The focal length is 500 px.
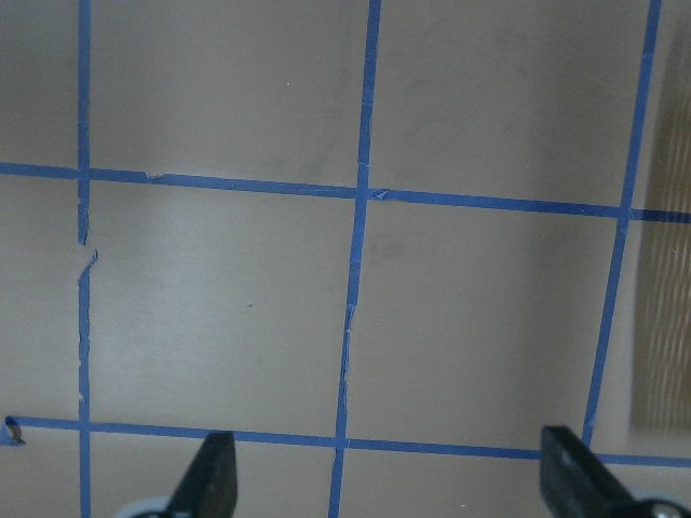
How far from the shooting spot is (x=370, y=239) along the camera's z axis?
17.82 inches

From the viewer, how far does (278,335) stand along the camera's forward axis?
1.530 ft

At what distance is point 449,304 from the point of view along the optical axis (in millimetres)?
464

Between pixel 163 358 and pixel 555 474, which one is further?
pixel 163 358

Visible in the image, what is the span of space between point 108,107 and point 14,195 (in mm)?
117

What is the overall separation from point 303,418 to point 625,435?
0.31 m

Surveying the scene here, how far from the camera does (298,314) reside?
46.3cm

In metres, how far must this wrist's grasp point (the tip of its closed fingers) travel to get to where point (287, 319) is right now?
0.31

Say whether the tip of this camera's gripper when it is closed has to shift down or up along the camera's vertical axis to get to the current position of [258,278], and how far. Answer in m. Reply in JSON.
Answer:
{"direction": "up", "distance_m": 0.040}

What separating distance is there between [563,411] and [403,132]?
0.31 meters

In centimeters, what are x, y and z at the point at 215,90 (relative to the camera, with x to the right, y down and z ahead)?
(-11.3, -14.5, 43.0)

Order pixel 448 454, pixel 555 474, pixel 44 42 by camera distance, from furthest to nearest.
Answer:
1. pixel 448 454
2. pixel 44 42
3. pixel 555 474

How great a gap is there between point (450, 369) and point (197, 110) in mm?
327

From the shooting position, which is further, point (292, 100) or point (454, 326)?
point (454, 326)

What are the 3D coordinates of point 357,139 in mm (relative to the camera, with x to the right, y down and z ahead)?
(9, -104, 438)

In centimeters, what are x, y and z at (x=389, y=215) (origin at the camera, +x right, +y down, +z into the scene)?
(3.7, -3.9, 44.9)

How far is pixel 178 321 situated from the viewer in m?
0.46

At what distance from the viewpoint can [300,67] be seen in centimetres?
42.7

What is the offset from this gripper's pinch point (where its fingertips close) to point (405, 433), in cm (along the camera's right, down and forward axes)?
(4.4, 11.0, 32.4)

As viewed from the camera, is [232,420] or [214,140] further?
[232,420]

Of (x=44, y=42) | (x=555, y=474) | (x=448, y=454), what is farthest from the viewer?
(x=448, y=454)

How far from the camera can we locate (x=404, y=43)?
0.42 metres

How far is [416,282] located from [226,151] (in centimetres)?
20.5

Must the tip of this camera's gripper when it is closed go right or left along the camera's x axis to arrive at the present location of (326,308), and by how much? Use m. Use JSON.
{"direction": "left", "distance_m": 0.031}

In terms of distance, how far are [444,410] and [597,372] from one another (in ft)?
0.49

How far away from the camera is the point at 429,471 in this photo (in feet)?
1.61

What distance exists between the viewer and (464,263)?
457 mm
